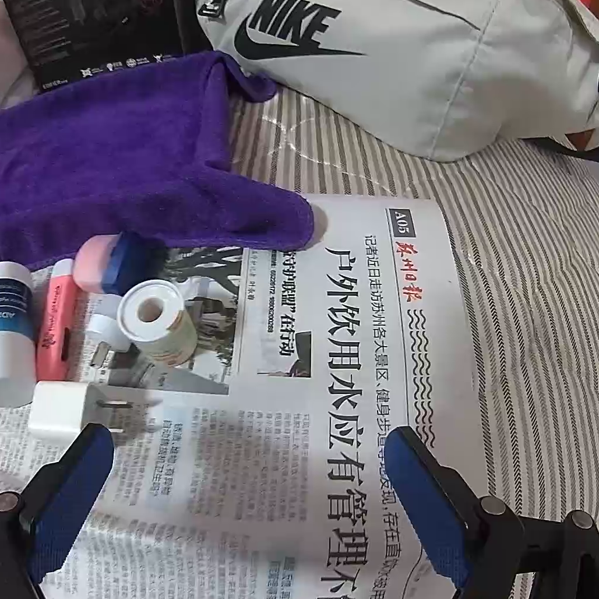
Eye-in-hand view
1. Width of the tape roll at (154, 319) please. A rough figure will do.
I'd say 1 in.
2. What is the Euclidean distance between the blue label at (6, 300) and the grey Nike bag at (430, 63)? A rough figure will do.
11 in or so.
